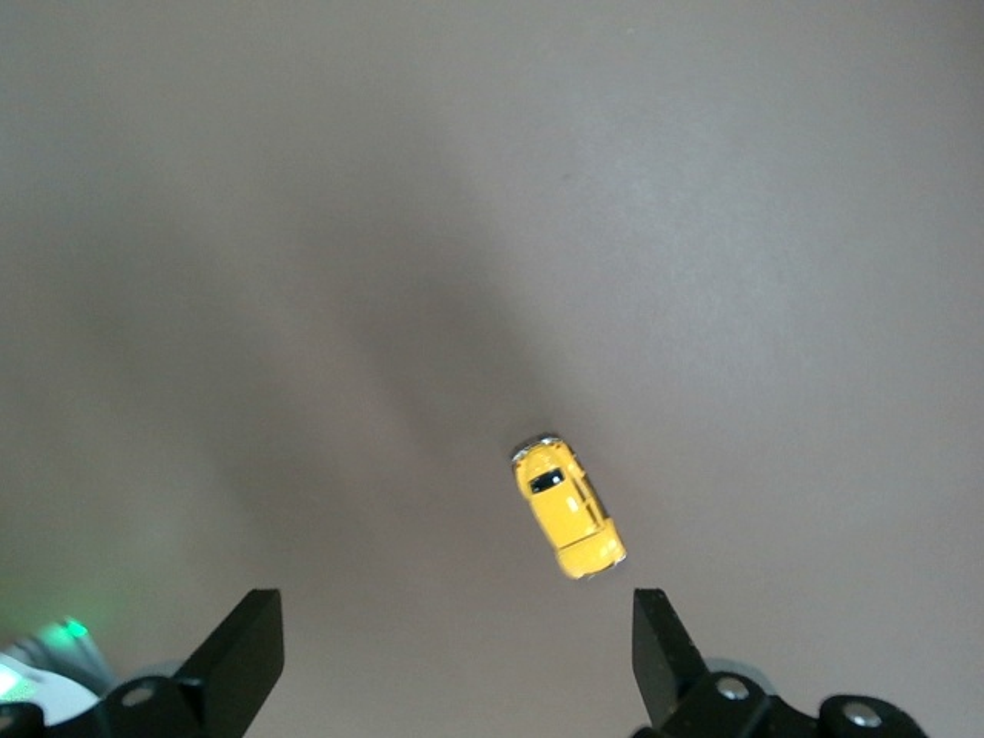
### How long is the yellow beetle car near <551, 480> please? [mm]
107 mm or so.

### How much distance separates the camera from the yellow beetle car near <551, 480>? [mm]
415 mm from the camera.

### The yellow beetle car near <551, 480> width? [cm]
Around 4.6 cm across.

